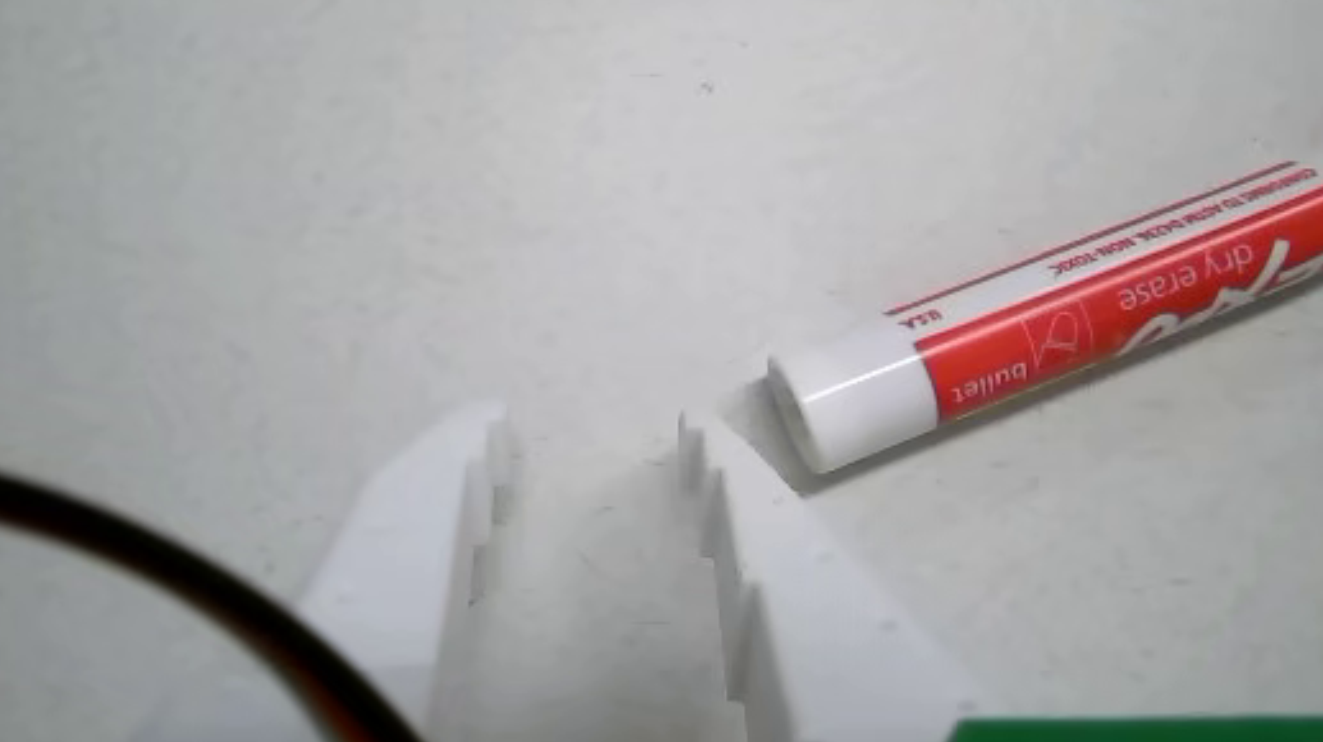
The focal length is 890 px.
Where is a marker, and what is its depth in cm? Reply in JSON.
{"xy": [1119, 313], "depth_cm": 12.3}
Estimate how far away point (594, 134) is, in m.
0.140
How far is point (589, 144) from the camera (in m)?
0.140
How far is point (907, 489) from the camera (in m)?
0.135
